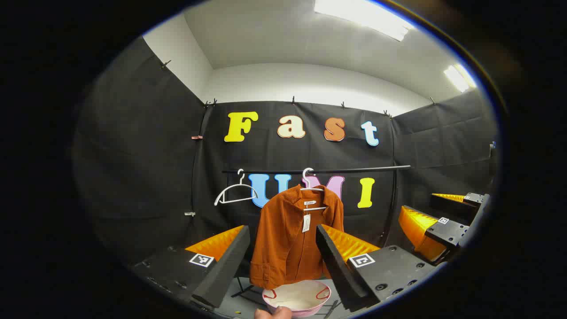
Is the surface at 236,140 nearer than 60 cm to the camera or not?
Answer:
no
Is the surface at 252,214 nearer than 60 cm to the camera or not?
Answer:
no
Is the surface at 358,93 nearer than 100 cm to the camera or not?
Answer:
no
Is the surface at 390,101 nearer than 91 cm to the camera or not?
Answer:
no
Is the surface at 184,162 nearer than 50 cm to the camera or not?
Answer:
no
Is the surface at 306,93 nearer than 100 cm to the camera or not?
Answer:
no
